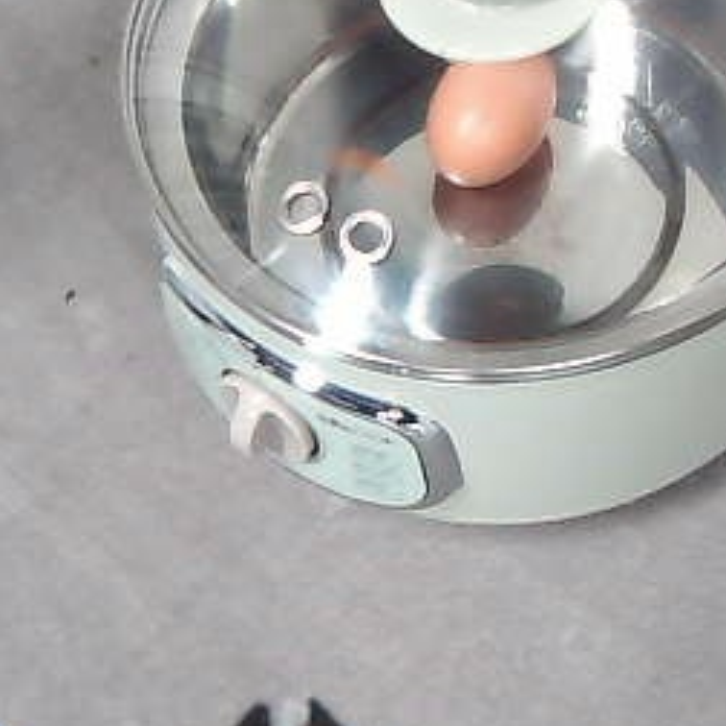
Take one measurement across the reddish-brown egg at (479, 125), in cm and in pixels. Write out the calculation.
True size ≈ 4.4 cm
Edge pixels: (429, 130), (552, 118)
Size in the image = √((552 - 429)² + (130 - 118)²) = 124 px
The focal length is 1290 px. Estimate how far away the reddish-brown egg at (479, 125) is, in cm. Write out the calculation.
Distance = focal length · true size / size in the image = 1290 · 4.4 / 124 = 45.8 cm
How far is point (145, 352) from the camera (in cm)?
53.9
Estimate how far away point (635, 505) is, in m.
0.48
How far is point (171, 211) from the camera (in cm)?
40.3
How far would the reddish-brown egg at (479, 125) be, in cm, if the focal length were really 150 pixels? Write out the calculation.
Distance = focal length · true size / size in the image = 150 · 4.4 / 124 = 5.3 cm
